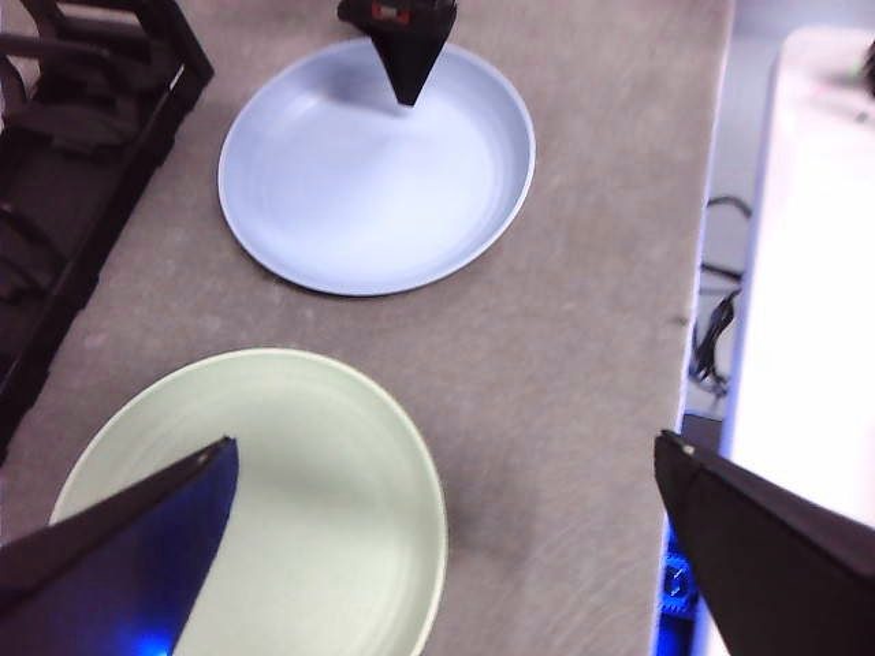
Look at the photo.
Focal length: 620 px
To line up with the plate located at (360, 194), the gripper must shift left.
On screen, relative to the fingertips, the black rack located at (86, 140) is higher.
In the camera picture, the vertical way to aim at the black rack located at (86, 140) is up.
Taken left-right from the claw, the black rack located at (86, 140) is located 248 mm to the left.
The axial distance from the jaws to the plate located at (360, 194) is 296 mm.
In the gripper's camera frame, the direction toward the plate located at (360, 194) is up.
